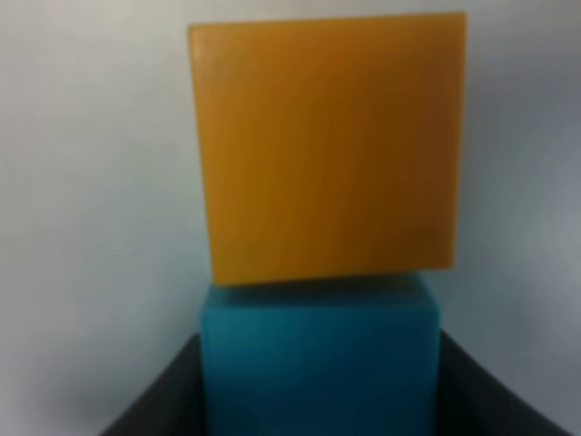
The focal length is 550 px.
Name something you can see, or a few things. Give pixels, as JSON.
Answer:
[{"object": "blue matte cube", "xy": [318, 364]}]

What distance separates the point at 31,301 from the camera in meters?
0.136

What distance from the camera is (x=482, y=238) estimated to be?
0.142 m

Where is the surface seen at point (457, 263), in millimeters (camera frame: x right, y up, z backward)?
(44, -11, -143)

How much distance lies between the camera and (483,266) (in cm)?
14.5

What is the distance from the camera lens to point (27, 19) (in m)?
0.126

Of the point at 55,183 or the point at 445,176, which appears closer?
the point at 445,176

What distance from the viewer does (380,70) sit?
0.090 meters

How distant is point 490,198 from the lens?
0.139 m

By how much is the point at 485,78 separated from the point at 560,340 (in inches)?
3.06

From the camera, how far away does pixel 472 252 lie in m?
0.143

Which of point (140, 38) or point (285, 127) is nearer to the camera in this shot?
point (285, 127)

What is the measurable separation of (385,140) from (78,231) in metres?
0.083

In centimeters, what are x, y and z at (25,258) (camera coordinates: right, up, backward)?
(-6.5, -0.9, -13.6)

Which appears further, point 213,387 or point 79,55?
point 79,55

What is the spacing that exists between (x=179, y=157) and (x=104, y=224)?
0.083 feet

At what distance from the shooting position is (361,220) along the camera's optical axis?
0.097m

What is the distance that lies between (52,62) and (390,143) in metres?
0.084
